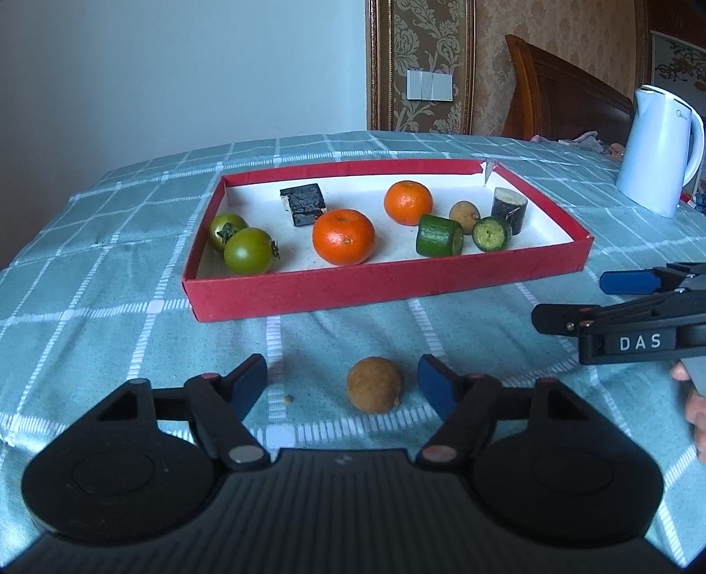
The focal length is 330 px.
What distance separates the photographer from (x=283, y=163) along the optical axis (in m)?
0.46

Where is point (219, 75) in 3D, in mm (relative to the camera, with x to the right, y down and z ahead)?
(-305, -508, 664)

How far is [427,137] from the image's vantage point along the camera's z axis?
23.81 inches

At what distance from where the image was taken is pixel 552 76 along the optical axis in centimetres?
96.6

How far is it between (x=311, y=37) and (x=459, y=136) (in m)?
0.48

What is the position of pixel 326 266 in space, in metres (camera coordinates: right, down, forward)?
(-0.012, -0.010, 0.240)

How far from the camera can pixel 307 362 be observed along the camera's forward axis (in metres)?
0.17

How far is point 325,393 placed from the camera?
0.516 ft

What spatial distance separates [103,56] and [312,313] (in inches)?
33.15

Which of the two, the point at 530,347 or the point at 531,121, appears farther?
the point at 531,121

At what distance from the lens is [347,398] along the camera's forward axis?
0.15m

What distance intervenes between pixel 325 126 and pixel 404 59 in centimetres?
29.9

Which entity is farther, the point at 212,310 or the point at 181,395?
the point at 212,310

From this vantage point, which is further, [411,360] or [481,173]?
[481,173]

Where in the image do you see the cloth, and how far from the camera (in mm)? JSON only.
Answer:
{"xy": [132, 274], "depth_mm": 241}

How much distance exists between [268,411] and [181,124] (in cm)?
80.1

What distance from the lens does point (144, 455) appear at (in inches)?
2.05

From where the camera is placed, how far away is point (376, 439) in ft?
0.44
